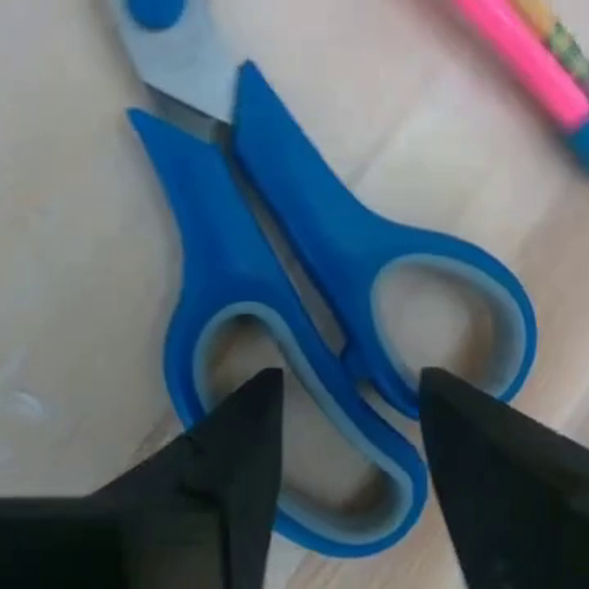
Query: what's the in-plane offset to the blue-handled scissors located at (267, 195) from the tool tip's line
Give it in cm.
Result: left: 1.7 cm / up: 3.9 cm
